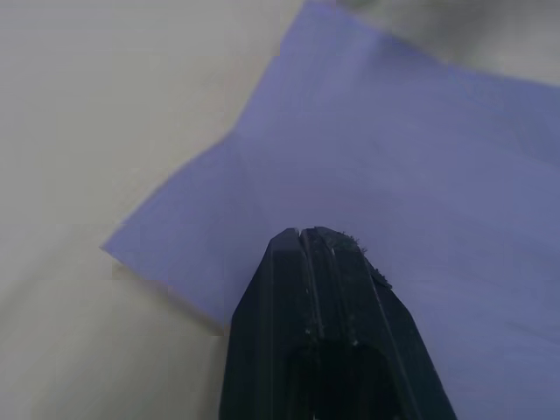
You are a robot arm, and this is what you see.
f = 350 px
(1) Depth of point x=198, y=327 from the viewer?
Solution: 3.3 inches
(2) Which is further into the scene, point x=185, y=259 or point x=262, y=92?
Solution: point x=262, y=92
(3) What's the distance from my viewpoint to point x=303, y=245?
Solution: 2.9 inches
(4) Nearer to camera: point x=361, y=275, or point x=150, y=310?
Solution: point x=361, y=275
(5) Is point x=439, y=390 at less than 3.7 inches from the camera?
Solution: yes
(6) distance point x=198, y=327 and point x=150, y=310
Solution: 0.5 inches
